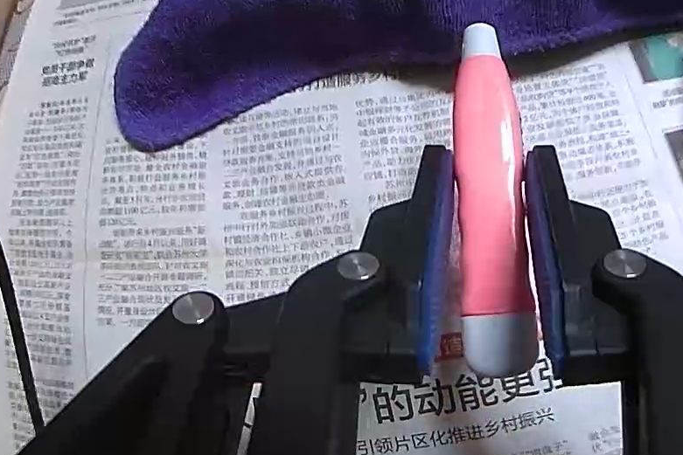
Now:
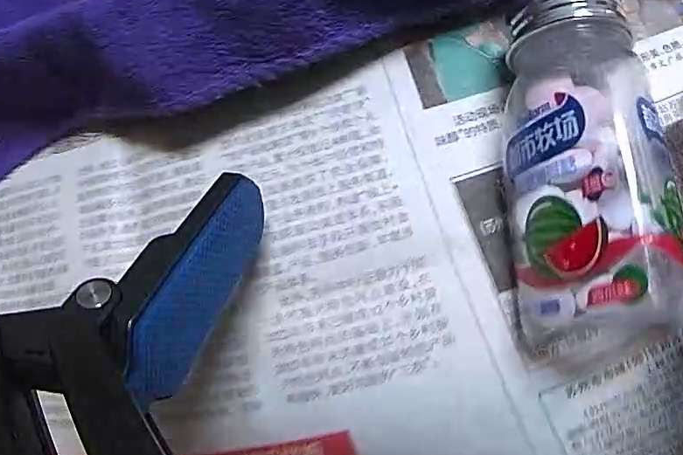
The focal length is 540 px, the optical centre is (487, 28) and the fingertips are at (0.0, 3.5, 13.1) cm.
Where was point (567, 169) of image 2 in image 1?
out of view
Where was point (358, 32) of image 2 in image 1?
[610, 24]
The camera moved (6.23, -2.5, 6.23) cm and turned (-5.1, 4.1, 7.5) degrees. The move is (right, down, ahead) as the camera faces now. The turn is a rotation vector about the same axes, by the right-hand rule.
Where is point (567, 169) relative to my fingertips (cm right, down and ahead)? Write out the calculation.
Same point in image 1: out of view, so can't triangulate
Depth ≈ 10.3 cm
Right of the camera = (x − centre x) × depth / focal length = (567 − 487) × 10.3 / 540 = 1.5 cm
Down from the camera = (y − centre y) × depth / focal length = (169 − 28) × 10.3 / 540 = 2.7 cm
From the fingertips = (right, down, depth) − fingertips = (1.5, 2.7, 10.3) − (0.0, 3.5, 13.1) = (1.5, -0.8, -2.8) cm
Is that point where the fingertips would close? maybe
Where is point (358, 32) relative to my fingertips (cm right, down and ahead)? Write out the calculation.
Same point in image 1: (610, 24)
Lens distortion: small
Without the rotation = (610, 24) rotated by (5.1, -4.1, -7.5) degrees = (566, -37)
Parallax in x = 566 − 358 = 208 px
Pixels from centre = 566 − 487 = 79 px
Depth = (focal length × move right − pixels from centre × move ahead) / parallax = (540 × 6.23 − 79 × 6.23) / 208 = (3364.2 − 492.17) / 208 = 2872.03 / 208 = 13.8 cm
Right of the camera = (x − centre x) × depth / focal length = (358 − 487) × 13.8 / 540 = -3.3 cm
Down from the camera = (y − centre y) × depth / focal length = (32 − 28) × 13.8 / 540 = 0.1 cm
From the fingertips = (right, down, depth) − fingertips = (-3.3, 0.1, 13.8) − (0.0, 3.5, 13.1) = (-3.3, -3.4, 0.7) cm
Is that point where the fingertips would close? no
